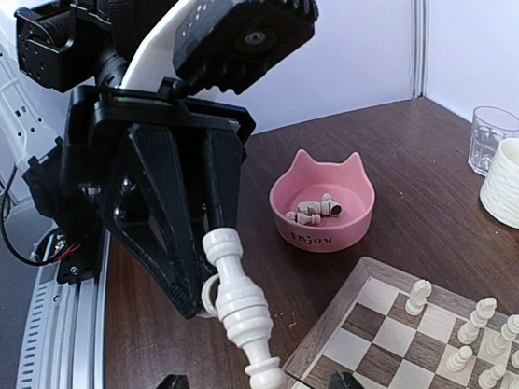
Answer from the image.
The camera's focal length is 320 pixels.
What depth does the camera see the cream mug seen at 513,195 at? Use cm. Approx. 29.5 cm.
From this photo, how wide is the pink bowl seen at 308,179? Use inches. Approx. 4.9 in.
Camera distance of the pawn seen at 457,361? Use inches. Approx. 7.7 in.
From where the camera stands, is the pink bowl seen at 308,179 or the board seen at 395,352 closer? The board.
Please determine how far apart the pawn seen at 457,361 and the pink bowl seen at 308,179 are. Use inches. Approx. 11.7 in.
